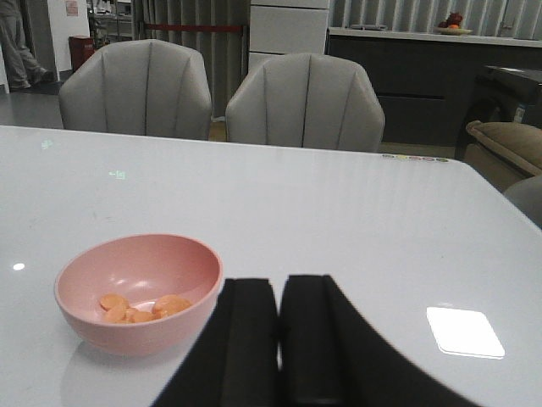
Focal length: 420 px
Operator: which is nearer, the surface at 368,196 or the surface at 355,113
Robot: surface at 368,196
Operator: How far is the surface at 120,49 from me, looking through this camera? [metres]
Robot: 1.37
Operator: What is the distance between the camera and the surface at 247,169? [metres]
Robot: 0.77
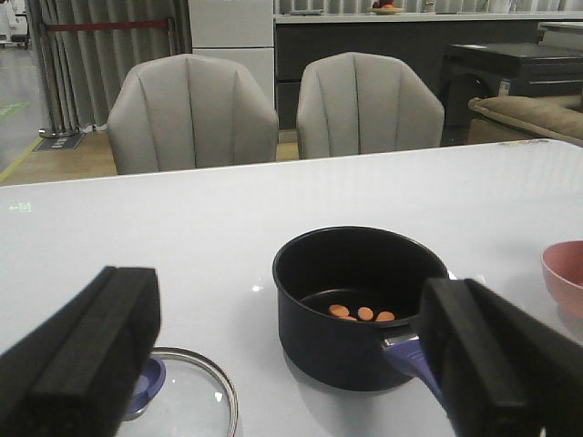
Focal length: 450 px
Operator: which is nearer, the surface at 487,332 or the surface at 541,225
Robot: surface at 487,332
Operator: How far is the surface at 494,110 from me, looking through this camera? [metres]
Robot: 1.80
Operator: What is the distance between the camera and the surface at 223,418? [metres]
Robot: 0.39
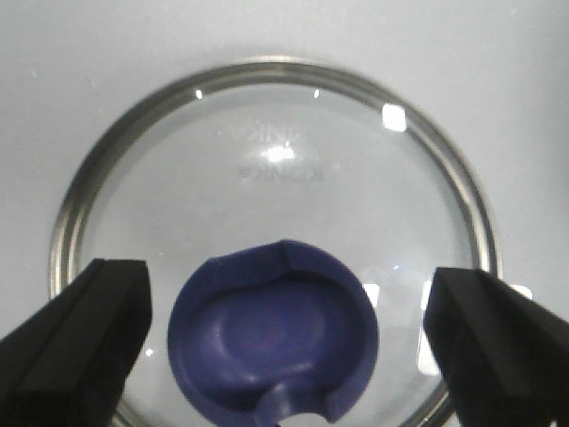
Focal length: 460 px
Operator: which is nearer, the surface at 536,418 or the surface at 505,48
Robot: surface at 536,418
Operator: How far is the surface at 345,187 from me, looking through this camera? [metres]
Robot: 0.18
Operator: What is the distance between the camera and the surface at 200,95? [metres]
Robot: 0.18
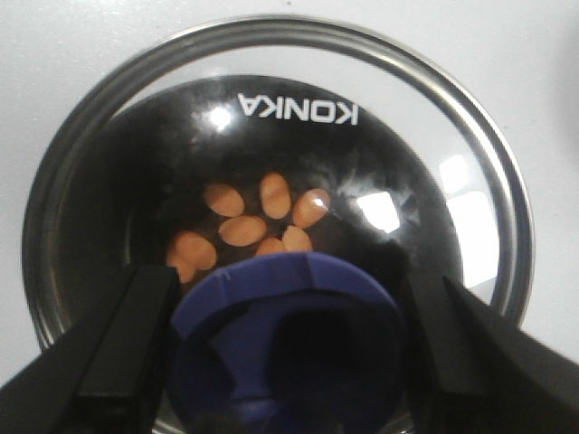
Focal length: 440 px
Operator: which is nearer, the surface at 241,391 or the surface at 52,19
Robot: surface at 241,391
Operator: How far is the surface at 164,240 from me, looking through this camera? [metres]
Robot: 0.24
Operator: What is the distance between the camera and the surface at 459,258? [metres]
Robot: 0.24
